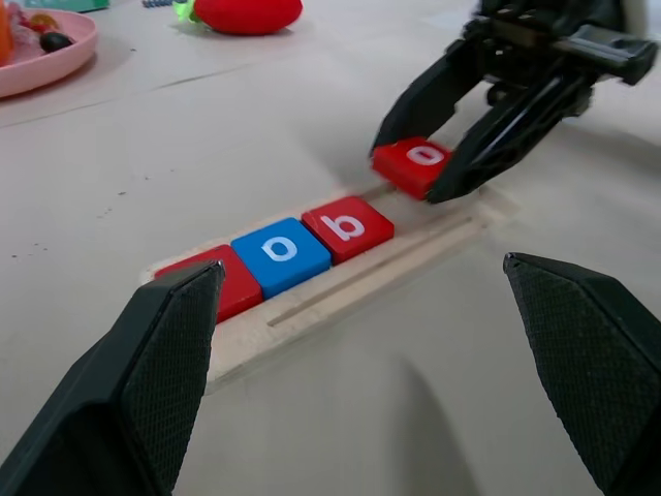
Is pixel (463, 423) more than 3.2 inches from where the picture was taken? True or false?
true

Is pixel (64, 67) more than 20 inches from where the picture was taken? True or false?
false

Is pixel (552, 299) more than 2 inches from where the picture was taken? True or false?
true

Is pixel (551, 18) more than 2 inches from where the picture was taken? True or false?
true

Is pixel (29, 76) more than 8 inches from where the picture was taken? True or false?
true

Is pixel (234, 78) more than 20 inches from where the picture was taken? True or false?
false

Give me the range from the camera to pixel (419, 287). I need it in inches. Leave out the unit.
6.4

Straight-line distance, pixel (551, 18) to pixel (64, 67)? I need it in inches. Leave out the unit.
12.8

